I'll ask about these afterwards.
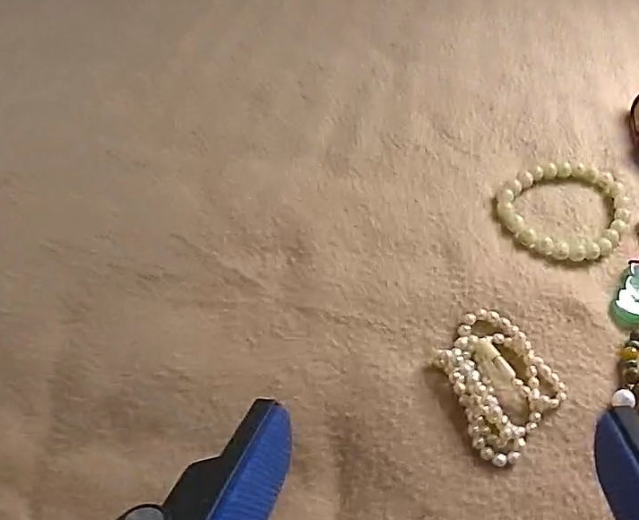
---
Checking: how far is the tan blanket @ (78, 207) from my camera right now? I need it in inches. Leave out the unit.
8.7

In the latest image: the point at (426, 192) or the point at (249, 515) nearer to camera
point at (249, 515)

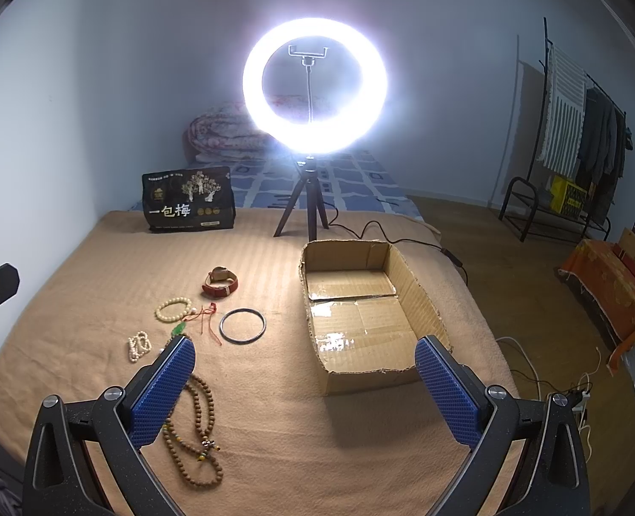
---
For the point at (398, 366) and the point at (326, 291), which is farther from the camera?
point at (326, 291)

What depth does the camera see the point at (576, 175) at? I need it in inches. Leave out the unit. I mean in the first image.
9.2

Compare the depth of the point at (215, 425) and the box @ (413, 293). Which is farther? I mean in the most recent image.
box @ (413, 293)

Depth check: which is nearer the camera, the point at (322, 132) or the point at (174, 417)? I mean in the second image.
point at (174, 417)

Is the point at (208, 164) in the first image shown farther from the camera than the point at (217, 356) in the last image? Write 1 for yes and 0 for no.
0

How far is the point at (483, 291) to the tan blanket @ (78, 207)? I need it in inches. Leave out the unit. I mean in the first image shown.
6.7

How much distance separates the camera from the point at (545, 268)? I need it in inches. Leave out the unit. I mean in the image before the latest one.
8.2

